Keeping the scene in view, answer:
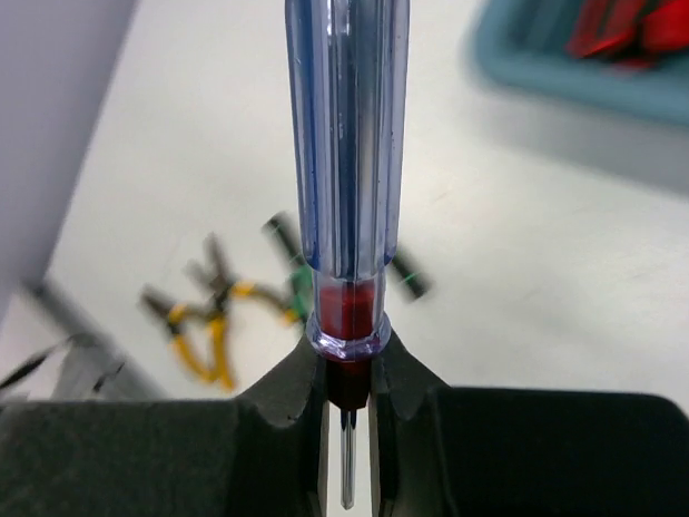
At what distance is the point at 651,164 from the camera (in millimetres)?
272

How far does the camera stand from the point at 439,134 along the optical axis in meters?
0.352

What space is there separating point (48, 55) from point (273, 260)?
466mm

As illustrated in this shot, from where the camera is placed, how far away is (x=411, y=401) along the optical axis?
0.253 feet

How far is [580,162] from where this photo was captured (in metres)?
0.294

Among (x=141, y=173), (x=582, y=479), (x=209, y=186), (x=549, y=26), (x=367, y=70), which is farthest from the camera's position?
(x=141, y=173)

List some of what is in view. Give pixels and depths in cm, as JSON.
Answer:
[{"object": "blue-handled screwdriver", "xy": [347, 134], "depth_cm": 7.5}]

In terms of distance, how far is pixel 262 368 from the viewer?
416mm

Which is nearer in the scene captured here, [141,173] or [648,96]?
[648,96]

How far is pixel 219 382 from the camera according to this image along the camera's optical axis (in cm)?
44.2

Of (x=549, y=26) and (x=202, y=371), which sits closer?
(x=549, y=26)

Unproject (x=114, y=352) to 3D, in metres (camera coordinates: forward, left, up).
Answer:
(0.545, 0.286, -0.117)

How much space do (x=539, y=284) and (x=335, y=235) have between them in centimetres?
25.3

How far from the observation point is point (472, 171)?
33.4cm

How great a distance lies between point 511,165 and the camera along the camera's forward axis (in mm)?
318

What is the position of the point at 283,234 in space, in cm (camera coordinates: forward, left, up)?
(41.2, 5.7, 2.2)

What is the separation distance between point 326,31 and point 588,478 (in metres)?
0.066

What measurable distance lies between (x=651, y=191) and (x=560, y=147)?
64mm
